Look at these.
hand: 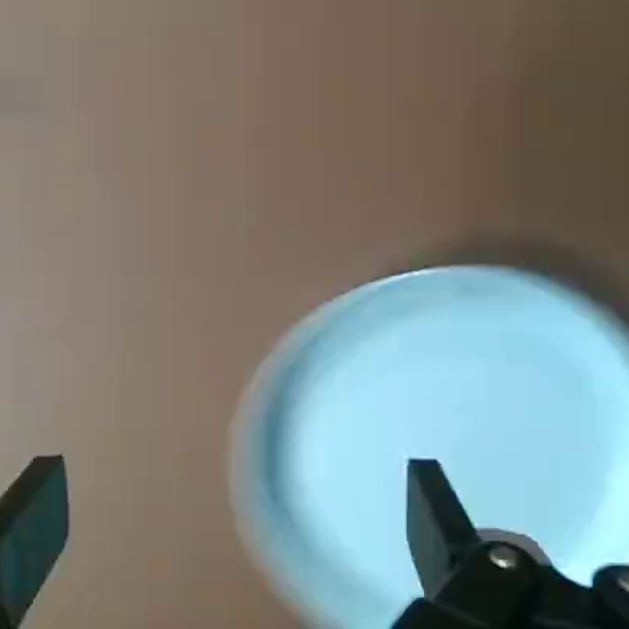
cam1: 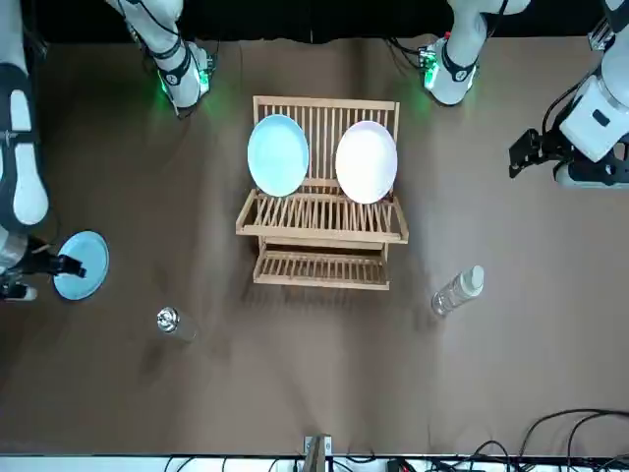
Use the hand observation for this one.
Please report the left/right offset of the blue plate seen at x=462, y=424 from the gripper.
right 9.6 cm
